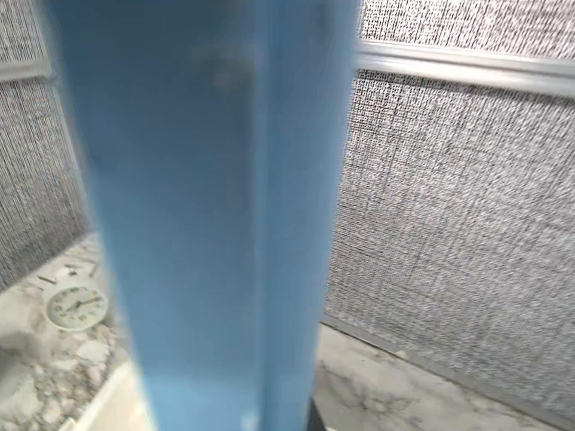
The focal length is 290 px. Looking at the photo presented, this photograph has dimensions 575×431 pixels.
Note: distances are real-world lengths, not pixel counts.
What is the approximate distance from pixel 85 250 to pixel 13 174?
0.220 m

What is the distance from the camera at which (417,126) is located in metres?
0.430

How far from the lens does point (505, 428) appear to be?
0.513 metres

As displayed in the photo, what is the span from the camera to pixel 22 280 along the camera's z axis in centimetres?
58.3

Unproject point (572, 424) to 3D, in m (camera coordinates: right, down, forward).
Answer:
(0.456, 0.314, 0.547)

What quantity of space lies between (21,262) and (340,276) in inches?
29.30

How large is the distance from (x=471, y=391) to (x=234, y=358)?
0.622 meters

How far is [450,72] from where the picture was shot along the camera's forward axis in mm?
356

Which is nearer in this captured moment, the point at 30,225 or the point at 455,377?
the point at 455,377

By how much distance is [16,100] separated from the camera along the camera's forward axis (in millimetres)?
530

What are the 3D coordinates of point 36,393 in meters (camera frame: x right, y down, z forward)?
(-0.399, 0.265, 0.433)

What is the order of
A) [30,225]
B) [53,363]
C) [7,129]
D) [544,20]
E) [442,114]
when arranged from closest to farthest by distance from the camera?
[544,20]
[442,114]
[53,363]
[7,129]
[30,225]

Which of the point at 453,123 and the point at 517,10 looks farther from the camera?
the point at 453,123

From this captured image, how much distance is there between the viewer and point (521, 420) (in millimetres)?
528

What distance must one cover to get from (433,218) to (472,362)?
27.7 centimetres

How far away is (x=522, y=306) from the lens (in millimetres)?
505

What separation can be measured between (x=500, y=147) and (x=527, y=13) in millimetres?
144

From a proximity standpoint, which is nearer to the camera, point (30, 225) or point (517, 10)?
point (517, 10)

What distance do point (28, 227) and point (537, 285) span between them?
100.0 cm

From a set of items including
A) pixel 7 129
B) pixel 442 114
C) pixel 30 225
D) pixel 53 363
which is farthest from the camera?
pixel 30 225

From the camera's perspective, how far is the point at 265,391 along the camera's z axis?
3.31 inches

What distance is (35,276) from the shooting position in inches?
23.42

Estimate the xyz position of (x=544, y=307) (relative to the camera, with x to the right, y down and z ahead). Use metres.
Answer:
(0.383, 0.127, 0.492)
